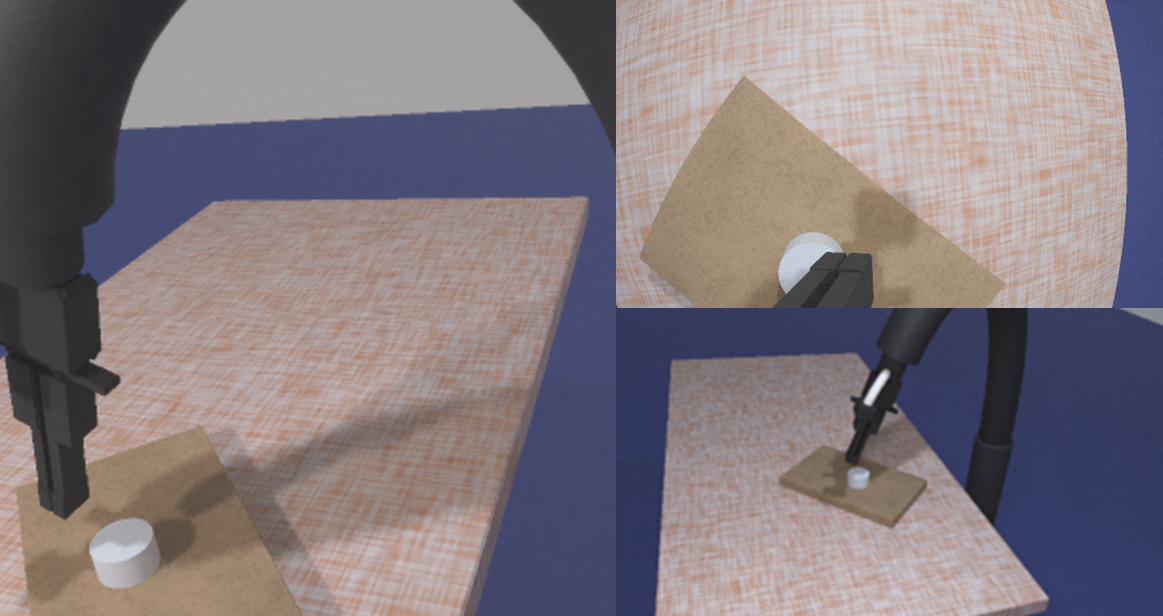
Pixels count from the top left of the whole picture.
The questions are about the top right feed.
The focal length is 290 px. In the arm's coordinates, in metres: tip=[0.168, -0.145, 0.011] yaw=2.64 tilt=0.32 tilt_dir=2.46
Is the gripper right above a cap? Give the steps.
Cap: at (804, 257)
Going straight down, the gripper lands at: (841, 237)
Offset right in the picture ≈ -0.023 m
Offset up in the picture ≈ -0.004 m
Picture right, in the arm's axes = (cos(yaw), sin(yaw)) = (cos(2.64), sin(2.64)) = (-0.877, 0.481)
Picture up, in the arm's axes = (-sin(yaw), cos(yaw)) = (-0.481, -0.877)
Move = offset right × picture right + offset up × picture up = -0.023 × (-0.877, 0.481) + (-0.004) × (-0.481, -0.877) = (0.022, -0.008) m
New position = tip + move = (0.168, -0.145) + (0.022, -0.008) = (0.190, -0.153) m
Length of the move = √(0.022² + (-0.008)²) = 0.023 m
Lined up (within 0.02 m)? 0.023 ≥ 0.02, so no
